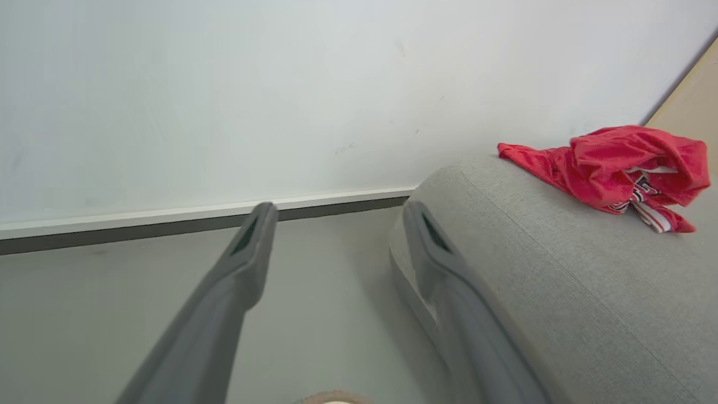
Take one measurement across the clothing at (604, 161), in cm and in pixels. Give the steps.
Real size ~ 11.9 cm
Edge pixels: (592, 207), (614, 126)
Size in the image = sqrt((614 - 592)**2 + (207 - 126)**2) = 84 px
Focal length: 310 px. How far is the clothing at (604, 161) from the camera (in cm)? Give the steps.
Distance from the camera = focal length * real size / size in the image = 310 * 11.9 / 84 = 43.9 cm
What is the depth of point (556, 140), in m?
1.109
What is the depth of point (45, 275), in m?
0.528
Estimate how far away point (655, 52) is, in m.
1.010
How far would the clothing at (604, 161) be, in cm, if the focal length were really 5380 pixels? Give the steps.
Distance from the camera = focal length * real size / size in the image = 5380 * 11.9 / 84 = 762.2 cm
